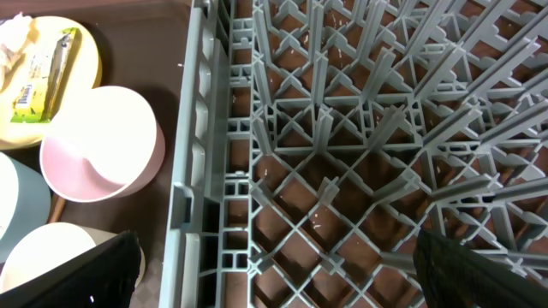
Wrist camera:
closer one (point [182, 223], point [145, 224]): point [182, 223]
point [69, 221] distance from lens: 29.7 cm
camera range to point [407, 156]: 27.7 cm
point [174, 206] ↔ point [188, 249] distance: 4.2 cm
distance point [471, 274] to point [145, 224]: 28.9 cm
estimated depth of point [471, 274]: 6.7 cm
